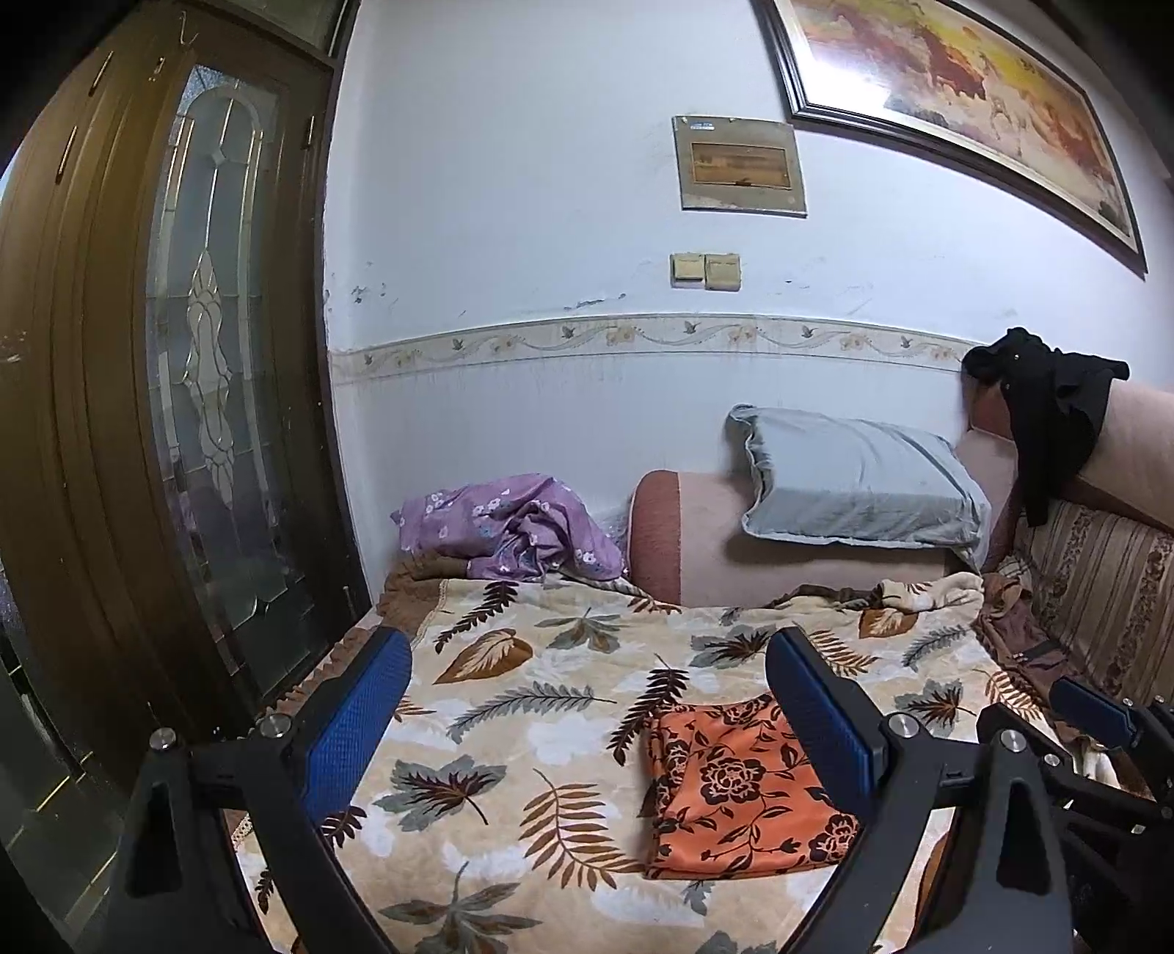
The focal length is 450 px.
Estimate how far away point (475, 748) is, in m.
0.53
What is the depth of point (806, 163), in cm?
82.0
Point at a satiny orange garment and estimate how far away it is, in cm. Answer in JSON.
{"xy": [743, 806], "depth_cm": 37.8}
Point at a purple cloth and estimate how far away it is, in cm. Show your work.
Location: (515, 528)
Opposite edges: (507, 477), (509, 579)
Span in the image = sqrt((509 - 507)^2 + (579 - 477)^2) = 102 px
True span: about 20.9 cm
Distance = focal length * true span / span in the image = 450 * 20.9 / 102 = 92.2 cm
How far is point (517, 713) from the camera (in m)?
0.60
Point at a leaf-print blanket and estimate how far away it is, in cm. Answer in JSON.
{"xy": [495, 829], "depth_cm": 40.3}
